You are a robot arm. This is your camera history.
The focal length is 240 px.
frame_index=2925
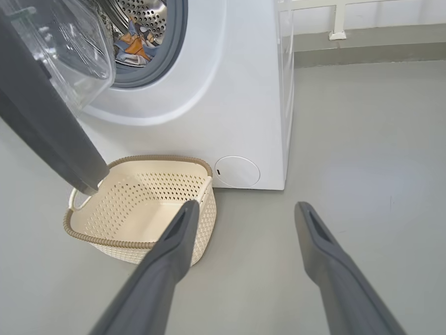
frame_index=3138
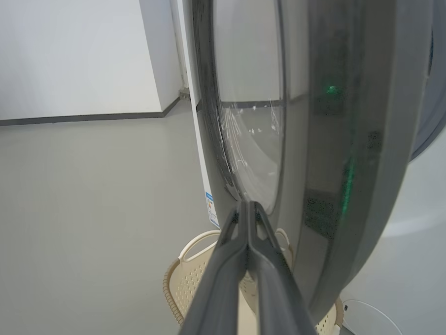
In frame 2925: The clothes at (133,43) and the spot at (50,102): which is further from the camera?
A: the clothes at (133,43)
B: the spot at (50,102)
A
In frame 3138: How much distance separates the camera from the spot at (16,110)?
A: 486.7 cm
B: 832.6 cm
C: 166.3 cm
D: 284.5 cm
C
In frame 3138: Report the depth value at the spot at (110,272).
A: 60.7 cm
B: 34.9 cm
A
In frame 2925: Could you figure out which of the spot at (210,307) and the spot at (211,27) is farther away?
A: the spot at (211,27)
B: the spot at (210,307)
B
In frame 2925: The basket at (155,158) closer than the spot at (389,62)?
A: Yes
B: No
A
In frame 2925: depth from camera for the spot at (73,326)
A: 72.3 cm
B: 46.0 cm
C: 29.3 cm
B
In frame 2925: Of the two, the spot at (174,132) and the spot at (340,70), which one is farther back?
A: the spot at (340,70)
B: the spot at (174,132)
A
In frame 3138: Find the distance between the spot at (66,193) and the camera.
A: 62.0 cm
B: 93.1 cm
B
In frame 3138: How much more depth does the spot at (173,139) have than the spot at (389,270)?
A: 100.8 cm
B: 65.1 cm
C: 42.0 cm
A
